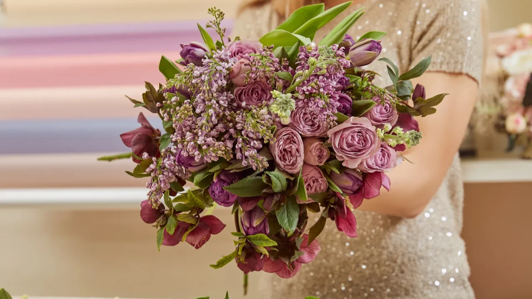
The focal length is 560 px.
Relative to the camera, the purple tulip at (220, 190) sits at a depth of 75.4 centimetres.
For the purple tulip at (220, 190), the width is 4.0 centimetres.
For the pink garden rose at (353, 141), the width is 5.9 centimetres.
